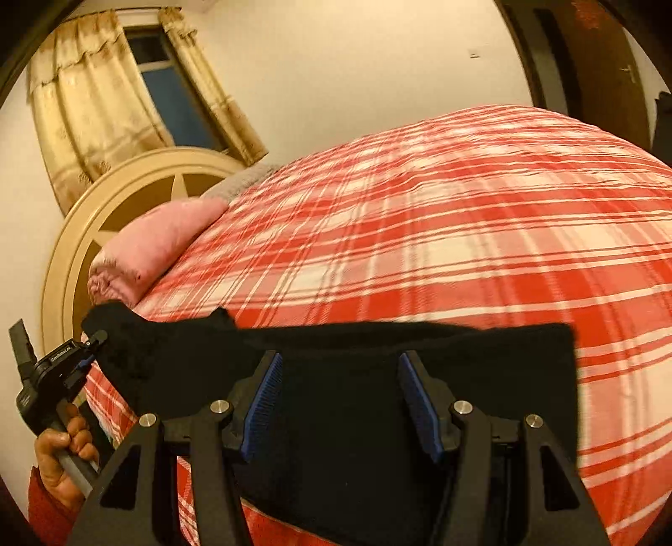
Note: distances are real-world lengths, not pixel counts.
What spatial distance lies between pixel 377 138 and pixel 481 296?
1087 mm

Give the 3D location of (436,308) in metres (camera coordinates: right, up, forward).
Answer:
(0.077, -0.015, 0.193)

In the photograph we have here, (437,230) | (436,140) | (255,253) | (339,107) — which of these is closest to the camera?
(437,230)

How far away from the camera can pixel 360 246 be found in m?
0.328

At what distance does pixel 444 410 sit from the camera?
0.234 feet

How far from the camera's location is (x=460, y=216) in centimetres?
27.6

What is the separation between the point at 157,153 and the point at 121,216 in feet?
1.470

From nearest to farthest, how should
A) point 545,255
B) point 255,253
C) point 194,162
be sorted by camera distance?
point 545,255
point 255,253
point 194,162

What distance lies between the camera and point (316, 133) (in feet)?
5.564

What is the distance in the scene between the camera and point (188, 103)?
1.302 metres

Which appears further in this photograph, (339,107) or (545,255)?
(339,107)

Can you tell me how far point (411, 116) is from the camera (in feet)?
5.131

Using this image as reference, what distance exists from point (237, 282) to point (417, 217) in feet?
0.925

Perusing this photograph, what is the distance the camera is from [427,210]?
32.0 cm

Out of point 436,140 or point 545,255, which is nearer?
point 545,255

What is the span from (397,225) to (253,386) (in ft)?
0.939

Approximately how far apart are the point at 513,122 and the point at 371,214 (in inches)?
28.05

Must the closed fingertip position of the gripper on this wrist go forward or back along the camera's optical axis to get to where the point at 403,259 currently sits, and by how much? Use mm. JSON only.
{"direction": "forward", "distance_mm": 132}

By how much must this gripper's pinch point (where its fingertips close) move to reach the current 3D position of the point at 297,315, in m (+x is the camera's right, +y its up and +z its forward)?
(-0.044, 0.009, 0.139)

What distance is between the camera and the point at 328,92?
4.905ft

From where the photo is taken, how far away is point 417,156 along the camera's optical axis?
0.534 meters

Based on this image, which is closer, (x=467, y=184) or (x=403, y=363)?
(x=403, y=363)

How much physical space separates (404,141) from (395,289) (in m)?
0.760

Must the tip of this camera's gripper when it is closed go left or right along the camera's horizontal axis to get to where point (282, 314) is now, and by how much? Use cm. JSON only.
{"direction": "left", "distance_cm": 6.4}

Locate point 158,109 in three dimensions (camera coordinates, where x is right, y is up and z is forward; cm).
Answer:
(-119.7, 118.9, 107.5)

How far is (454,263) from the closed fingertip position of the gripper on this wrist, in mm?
152

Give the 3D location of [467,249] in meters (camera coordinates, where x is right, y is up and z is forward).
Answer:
(0.126, 0.039, 0.227)
